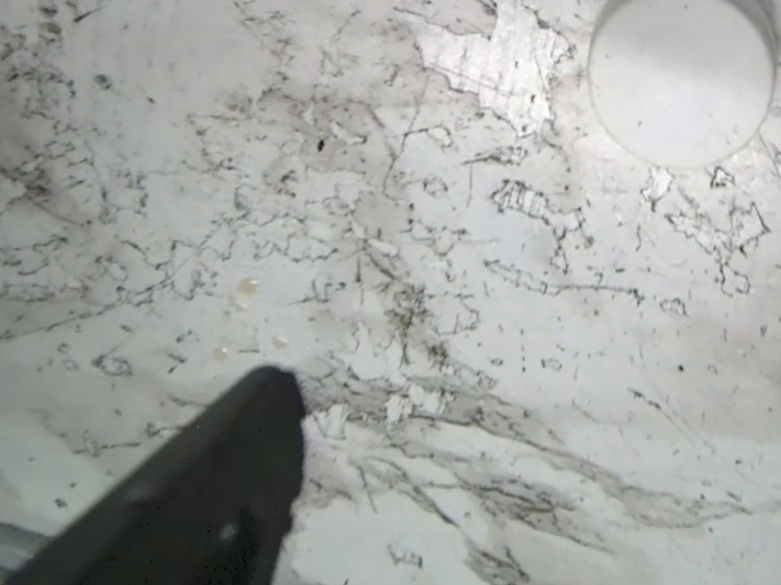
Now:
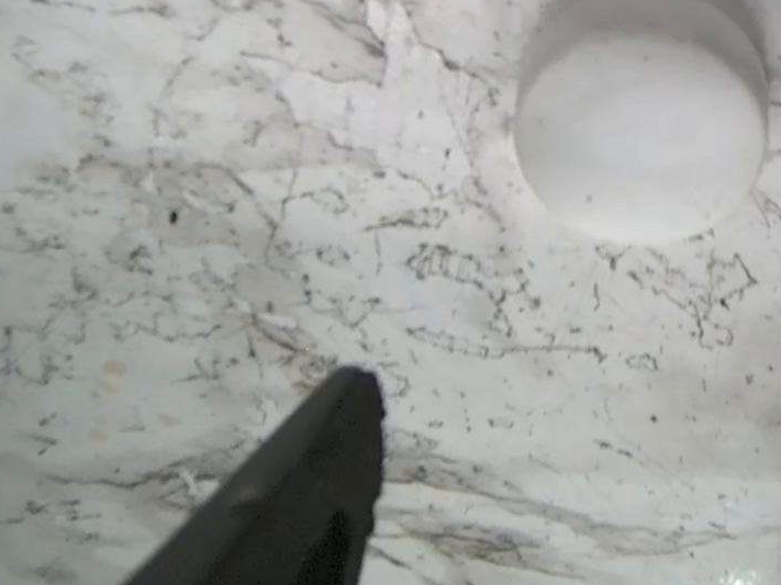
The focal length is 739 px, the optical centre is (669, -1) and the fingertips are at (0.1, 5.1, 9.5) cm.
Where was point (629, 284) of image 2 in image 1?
[666, 227]
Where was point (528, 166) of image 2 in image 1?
[593, 107]
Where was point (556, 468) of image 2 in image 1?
[595, 418]
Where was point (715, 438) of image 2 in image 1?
[733, 394]
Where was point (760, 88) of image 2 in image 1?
[772, 49]
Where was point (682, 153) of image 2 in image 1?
[711, 89]
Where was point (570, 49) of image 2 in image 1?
[631, 0]
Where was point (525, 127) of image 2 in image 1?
[593, 74]
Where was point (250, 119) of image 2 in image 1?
[392, 62]
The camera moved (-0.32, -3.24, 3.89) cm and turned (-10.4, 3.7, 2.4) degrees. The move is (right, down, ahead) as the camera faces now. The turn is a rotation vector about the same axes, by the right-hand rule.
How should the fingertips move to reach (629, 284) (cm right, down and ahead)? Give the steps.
In image 1: (666, 227)
Lens distortion: small
Without the rotation = (666, 227) rotated by (10.4, -3.7, -2.4) degrees = (626, 88)
Parallax in y = 88 − 284 = -196 px
Pixels from centre = 88 − (-1) = 89 px
Depth = (focal length × move down − pixels from centre × move ahead) ÷ parallax = (739 × (-3.24) − 89 × 3.89) ÷ (-196) = (-2394.36 − 346.21) ÷ (-196) = -2740.57 ÷ (-196) = 14.0 cm
Right of the camera ≈ -0.7 cm
Down from the camera ≈ 5.0 cm
Offset = (right, down, depth) − fingertips = (-0.7, 5.0, 14.0) − (0.1, 5.1, 9.5) = (-0.8, -0.1, 4.5) cm
Between the fingers? no
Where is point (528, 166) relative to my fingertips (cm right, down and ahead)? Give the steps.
In image 1: (593, 107)
Lens distortion: small
Without the rotation = (593, 107) rotated by (10.4, -3.7, -2.4) degrees = (547, -23)
Parallax in y = -23 − 166 = -189 px
Pixels from centre = -23 − (-1) = -22 px
Depth = (focal length × move down − pixels from centre × move ahead) ÷ parallax = (739 × (-3.24) − (-22) × 3.89) ÷ (-189) = (-2394.36 − (-85.58)) ÷ (-189) = -2308.78 ÷ (-189) = 12.2 cm
Right of the camera ≈ -2.3 cm
Down from the camera ≈ 2.6 cm
Offset = (right, down, depth) − fingertips = (-2.3, 2.6, 12.2) − (0.1, 5.1, 9.5) = (-2.4, -2.5, 2.7) cm
Between the fingers? no
